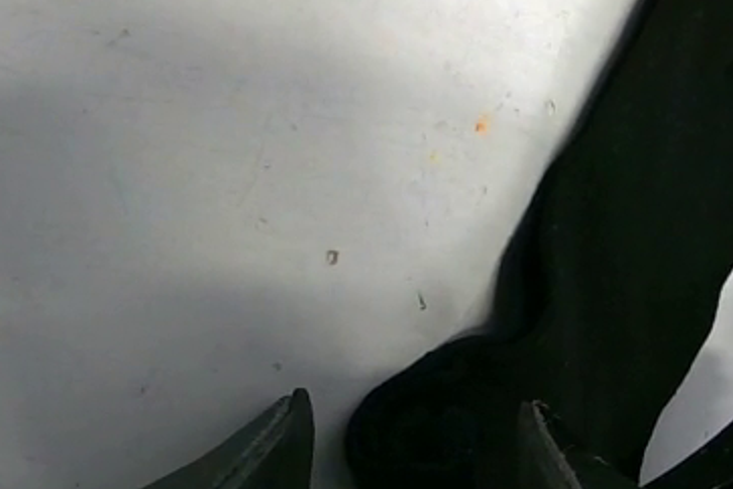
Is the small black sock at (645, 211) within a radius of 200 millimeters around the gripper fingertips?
yes
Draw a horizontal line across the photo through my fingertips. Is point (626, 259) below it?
no
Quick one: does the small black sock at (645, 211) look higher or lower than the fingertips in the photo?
higher
